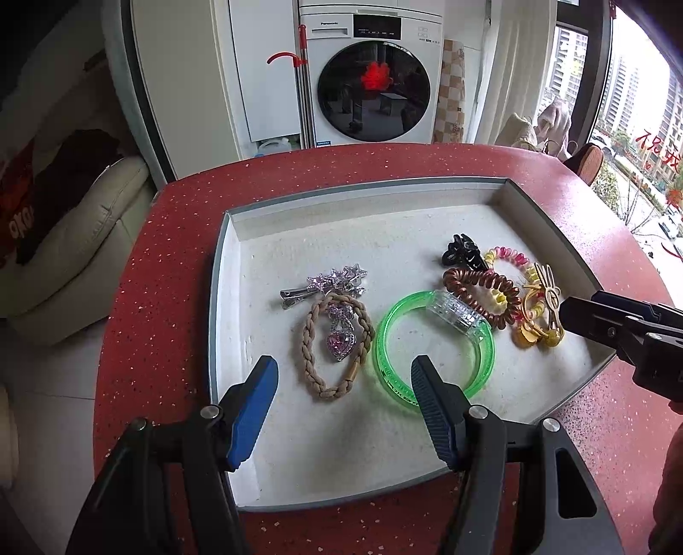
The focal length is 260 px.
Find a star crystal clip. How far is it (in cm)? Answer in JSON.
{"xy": [331, 282], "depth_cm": 18.2}
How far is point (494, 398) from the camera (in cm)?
13.6
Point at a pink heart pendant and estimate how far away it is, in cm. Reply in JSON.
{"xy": [340, 343], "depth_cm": 15.6}
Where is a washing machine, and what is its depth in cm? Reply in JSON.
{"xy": [374, 77], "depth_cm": 81.3}
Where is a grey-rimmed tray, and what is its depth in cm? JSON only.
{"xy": [217, 299], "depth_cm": 15.2}
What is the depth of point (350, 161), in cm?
31.2
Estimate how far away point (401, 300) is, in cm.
16.3
